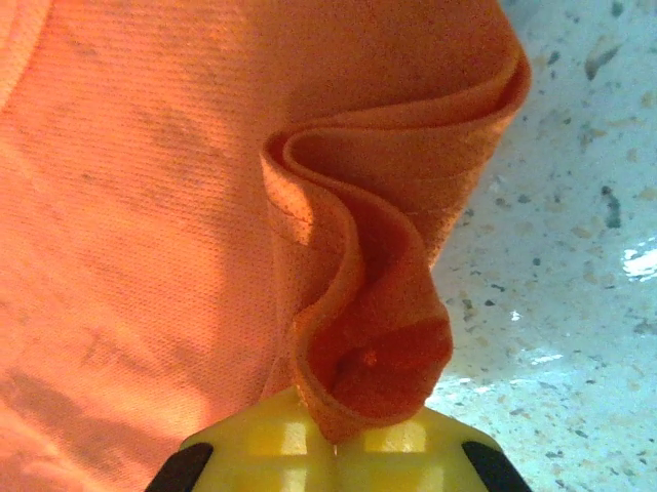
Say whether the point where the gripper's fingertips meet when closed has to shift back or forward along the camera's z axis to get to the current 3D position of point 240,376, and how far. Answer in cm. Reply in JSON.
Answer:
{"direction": "forward", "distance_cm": 2.5}

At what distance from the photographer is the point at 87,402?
16.3 centimetres

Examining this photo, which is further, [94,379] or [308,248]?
[94,379]

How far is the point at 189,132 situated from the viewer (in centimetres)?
9.6

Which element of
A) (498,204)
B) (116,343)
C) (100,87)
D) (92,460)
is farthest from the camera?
(92,460)

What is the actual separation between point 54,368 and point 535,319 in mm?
178

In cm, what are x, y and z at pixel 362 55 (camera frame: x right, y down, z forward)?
(0.6, -3.7, 7.6)

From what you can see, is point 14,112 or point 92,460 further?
point 92,460

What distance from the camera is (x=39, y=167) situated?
4.81 inches

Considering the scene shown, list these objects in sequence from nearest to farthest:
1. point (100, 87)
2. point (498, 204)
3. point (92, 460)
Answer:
point (498, 204) < point (100, 87) < point (92, 460)

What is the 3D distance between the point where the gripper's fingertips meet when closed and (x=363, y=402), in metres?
0.017

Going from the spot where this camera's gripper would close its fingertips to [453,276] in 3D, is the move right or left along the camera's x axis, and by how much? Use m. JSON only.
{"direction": "right", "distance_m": 0.025}

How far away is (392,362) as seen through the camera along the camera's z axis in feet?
0.265

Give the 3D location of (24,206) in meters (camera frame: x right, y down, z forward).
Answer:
(-0.101, -0.014, 0.131)

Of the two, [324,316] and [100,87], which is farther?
[100,87]

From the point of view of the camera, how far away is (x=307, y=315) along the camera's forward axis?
0.272 feet

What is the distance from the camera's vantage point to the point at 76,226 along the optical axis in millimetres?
125

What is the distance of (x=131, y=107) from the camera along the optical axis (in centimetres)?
10.0

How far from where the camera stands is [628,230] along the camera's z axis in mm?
70

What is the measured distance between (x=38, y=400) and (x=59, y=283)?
0.075 metres

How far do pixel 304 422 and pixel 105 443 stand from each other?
0.475 feet

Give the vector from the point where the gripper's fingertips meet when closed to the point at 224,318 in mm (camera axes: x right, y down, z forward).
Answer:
(-31, -15, 21)

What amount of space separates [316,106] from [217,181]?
1.26 inches

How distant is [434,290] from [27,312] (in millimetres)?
157

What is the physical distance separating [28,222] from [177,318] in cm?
6.4

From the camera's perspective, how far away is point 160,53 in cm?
9.2

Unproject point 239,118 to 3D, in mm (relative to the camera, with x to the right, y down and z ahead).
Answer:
(-20, -30, 90)
